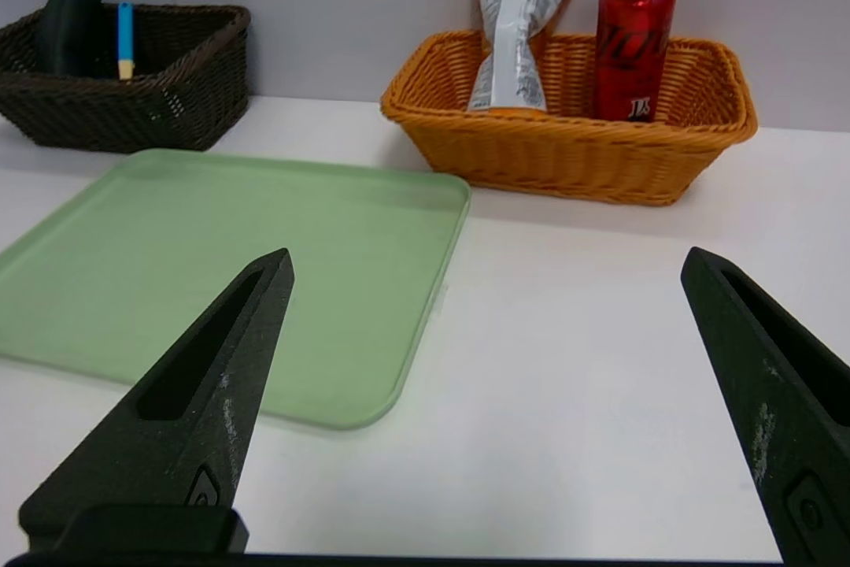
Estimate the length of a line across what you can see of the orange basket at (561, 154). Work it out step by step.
Physical size ≈ 27.6 cm
Edge pixels: (382, 111), (757, 125)
Size in the image = sqrt((757 - 382)^2 + (125 - 111)^2) = 375 px
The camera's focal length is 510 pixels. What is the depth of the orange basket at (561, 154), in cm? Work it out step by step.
Depth = focal length * physical size / size in the image = 510 * 27.6 / 375 = 37.5 cm
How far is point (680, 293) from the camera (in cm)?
37.5
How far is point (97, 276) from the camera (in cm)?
41.3
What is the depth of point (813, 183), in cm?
45.9
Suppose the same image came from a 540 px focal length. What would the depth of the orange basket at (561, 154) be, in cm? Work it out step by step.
Depth = focal length * physical size / size in the image = 540 * 27.6 / 375 = 39.7 cm
